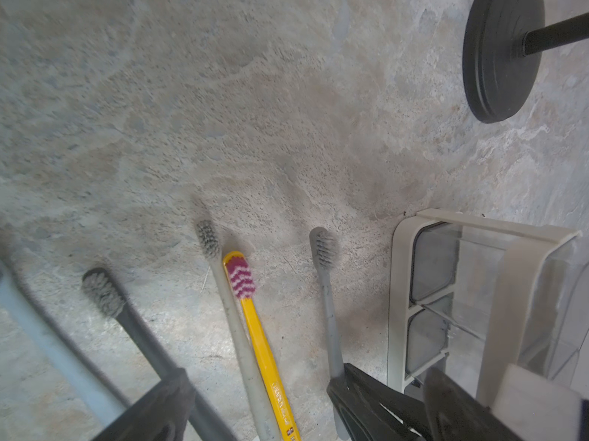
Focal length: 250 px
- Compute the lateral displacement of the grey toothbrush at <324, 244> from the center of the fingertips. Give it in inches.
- Relative to the jaws, the side-to-side position of the grey toothbrush at <324, 244> is 0.5 in to the right.
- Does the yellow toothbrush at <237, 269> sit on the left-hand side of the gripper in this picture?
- Yes.
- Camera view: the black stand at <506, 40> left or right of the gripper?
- The lateral correction needed for the black stand at <506, 40> is to the right.
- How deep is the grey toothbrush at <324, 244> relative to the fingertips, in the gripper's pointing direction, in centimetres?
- Measured along the approach axis, the fingertips are short of the grey toothbrush at <324, 244> by 9.4 cm.
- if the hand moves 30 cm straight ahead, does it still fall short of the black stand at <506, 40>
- No.
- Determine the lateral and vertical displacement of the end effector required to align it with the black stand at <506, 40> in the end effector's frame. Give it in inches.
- To center the black stand at <506, 40> on the tool axis, the gripper moves 6.6 in to the right and 5.1 in up.
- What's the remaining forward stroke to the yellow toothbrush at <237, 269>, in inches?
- The yellow toothbrush at <237, 269> lies ahead of the gripper tips, along the gripper axis, by 1.9 in.
